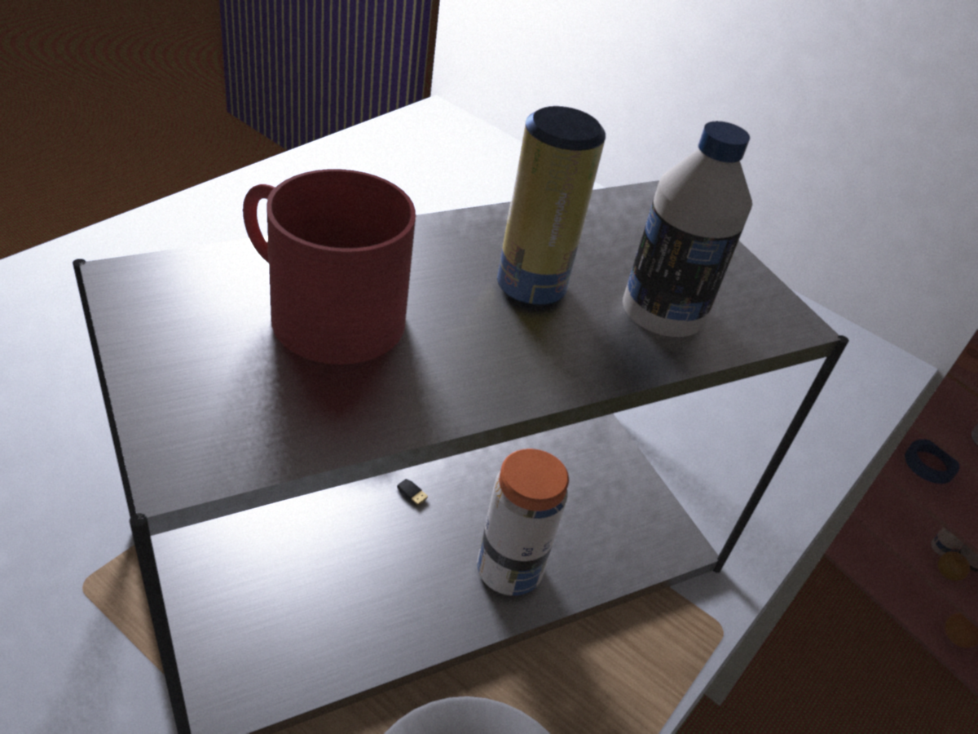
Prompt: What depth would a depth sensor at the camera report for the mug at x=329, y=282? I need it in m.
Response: ~0.519 metres

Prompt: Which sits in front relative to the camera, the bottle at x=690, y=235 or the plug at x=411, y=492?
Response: The bottle

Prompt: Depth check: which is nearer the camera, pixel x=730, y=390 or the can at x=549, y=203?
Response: The can at x=549, y=203

